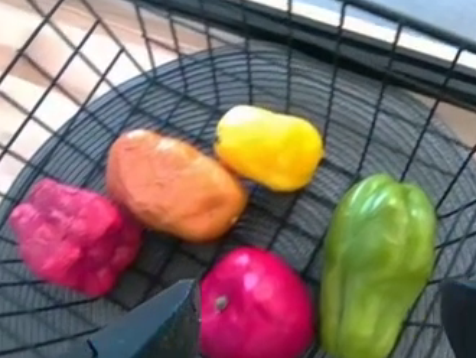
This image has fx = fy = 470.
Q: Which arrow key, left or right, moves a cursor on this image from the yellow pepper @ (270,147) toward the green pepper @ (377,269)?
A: Right.
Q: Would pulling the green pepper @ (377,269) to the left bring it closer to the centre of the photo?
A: Yes.
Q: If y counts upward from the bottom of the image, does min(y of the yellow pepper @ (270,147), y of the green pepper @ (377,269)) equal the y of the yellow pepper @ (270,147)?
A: No.
